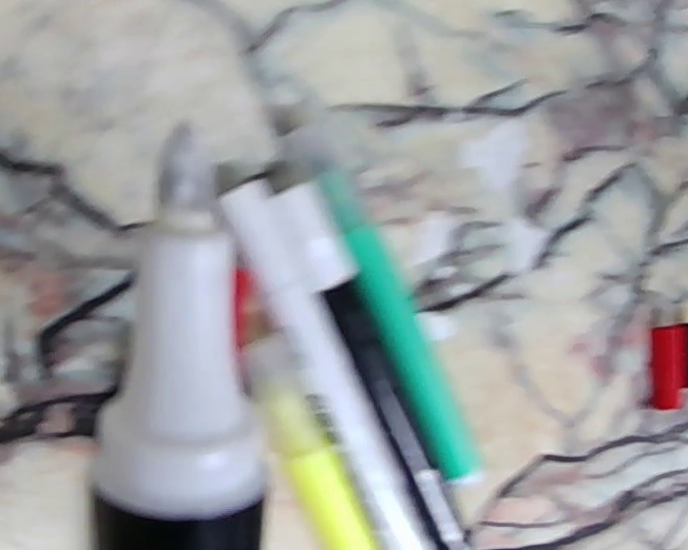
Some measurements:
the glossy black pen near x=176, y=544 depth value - 2 inches
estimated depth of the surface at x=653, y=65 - 13 inches
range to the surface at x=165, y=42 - 8 inches
